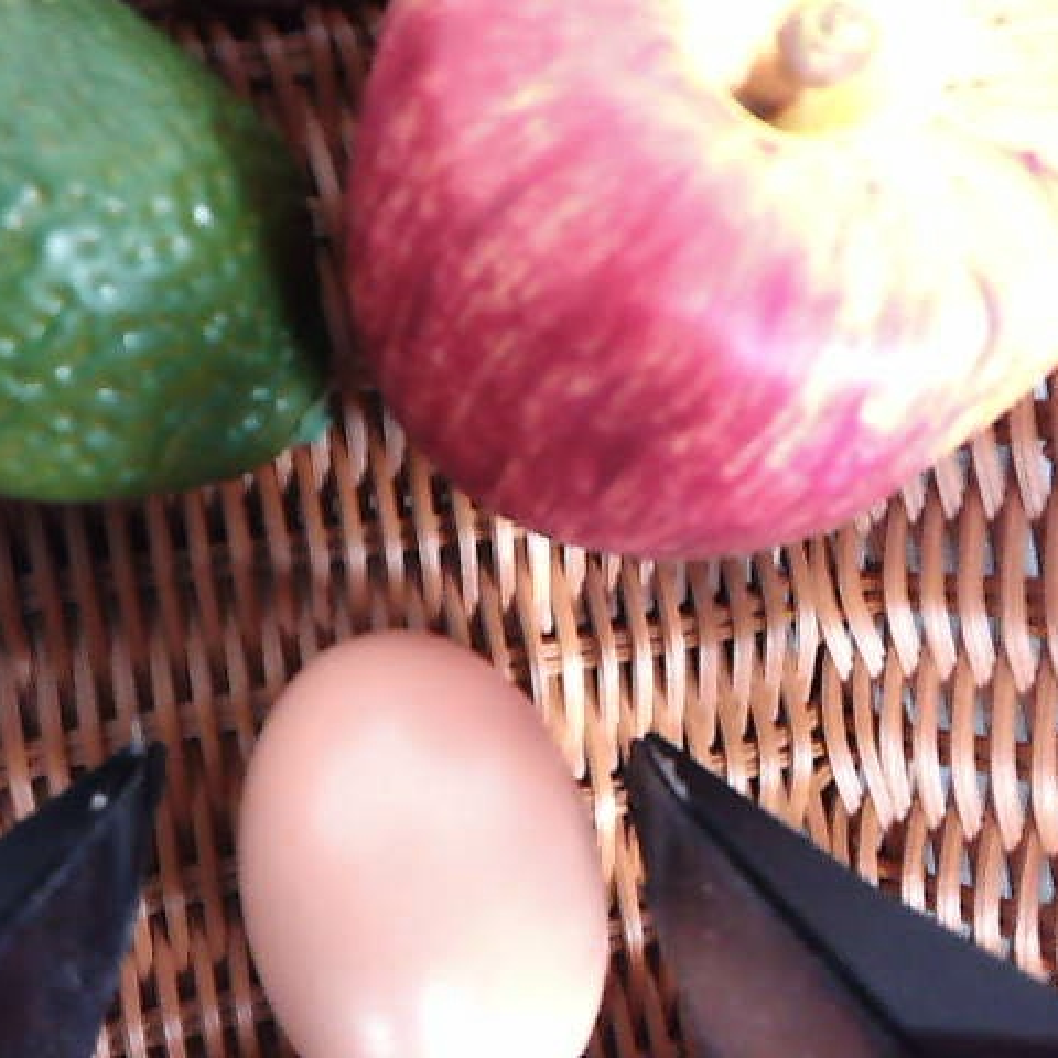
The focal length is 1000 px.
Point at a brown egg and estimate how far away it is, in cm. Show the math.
Position in the image: (424, 893)
Edges: (239, 845), (594, 845)
Apparent span = 594 - 239 = 355 px
True span ≈ 4.1 cm
Depth = focal length * true span / apparent span = 1000 * 4.1 / 355 = 11.5 cm
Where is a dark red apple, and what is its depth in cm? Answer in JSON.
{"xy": [702, 265], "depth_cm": 6.9}
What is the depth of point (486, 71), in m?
0.071
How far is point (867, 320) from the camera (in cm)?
7.1
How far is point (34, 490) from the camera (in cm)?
9.9
